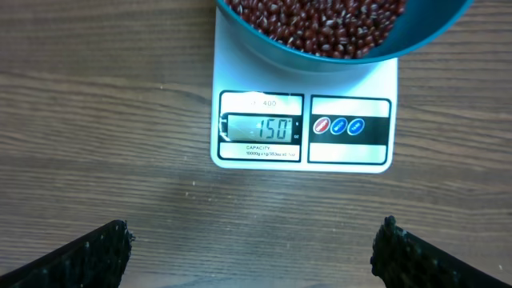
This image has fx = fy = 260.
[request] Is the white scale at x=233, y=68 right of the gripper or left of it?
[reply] Left, no doubt.
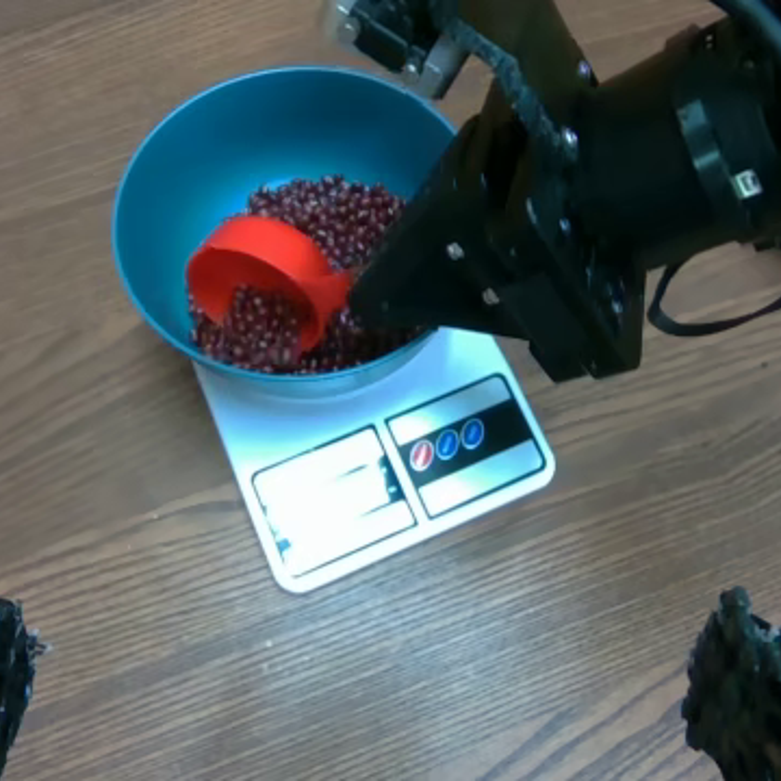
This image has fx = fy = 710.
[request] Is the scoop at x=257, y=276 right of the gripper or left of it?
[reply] Left, no doubt.
